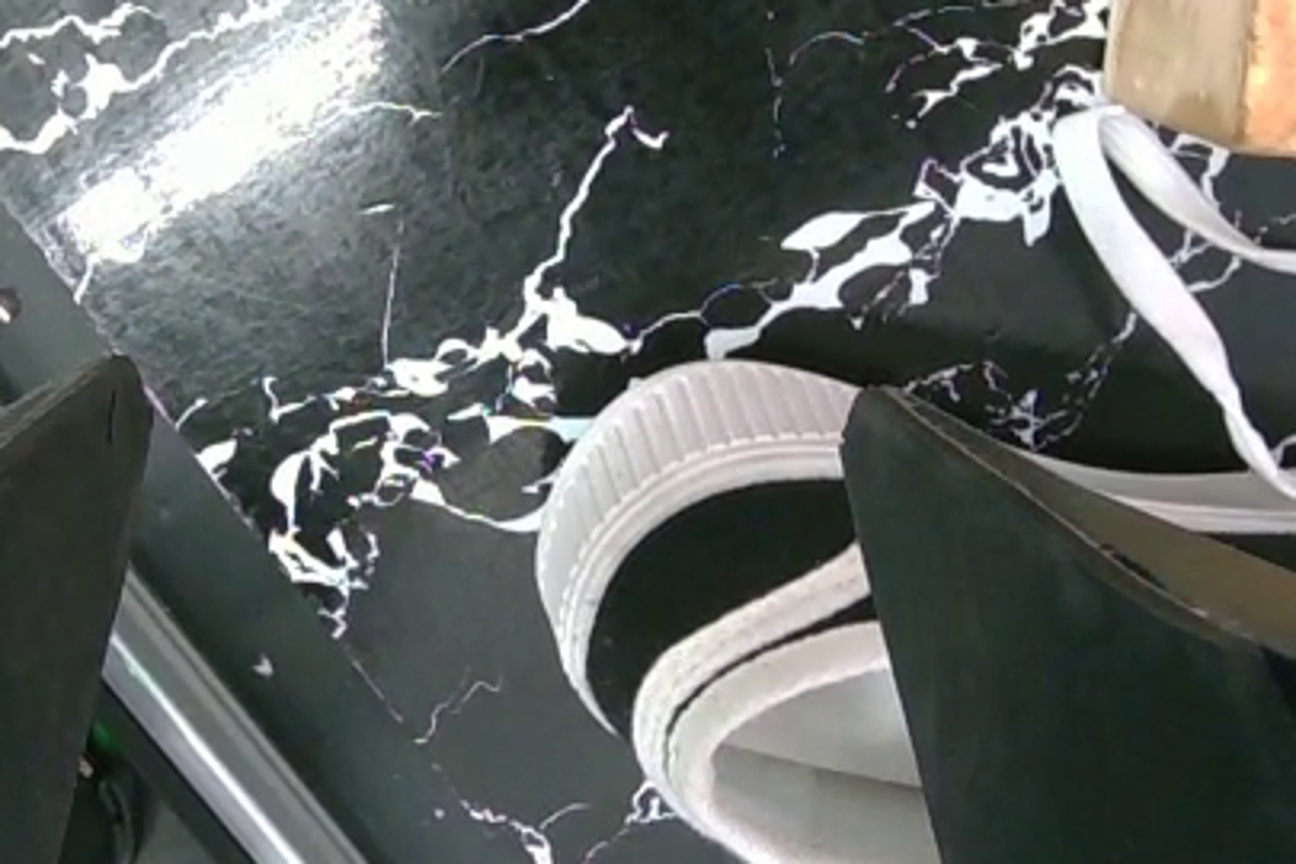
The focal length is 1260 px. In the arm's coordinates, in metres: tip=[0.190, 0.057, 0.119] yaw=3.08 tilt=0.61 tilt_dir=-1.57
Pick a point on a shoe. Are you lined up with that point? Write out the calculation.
Shoe: pixel (708, 603)
Going straight down, the gripper lands at: (509, 207)
Error right in the image ≈ 0.035 m
Error up in the image ≈ -0.051 m
Image right, in the arm's axes = (cos(yaw), sin(yaw)) = (cos(3.08), sin(3.08)) = (-0.998, 0.062)
Image up, in the arm's axes = (-sin(yaw), cos(yaw)) = (-0.062, -0.998)
Move = error right × image right + error up × image up = 0.035 × (-0.998, 0.062) + (-0.051) × (-0.062, -0.998) = (-0.032, 0.053) m
Goal = tip + move = (0.190, 0.057) + (-0.032, 0.053) = (0.158, 0.110) m
Length of the move = √((-0.032)² + 0.053²) = 0.062 m
Lined up (within 0.02 m)? 0.062 ≥ 0.02, so no
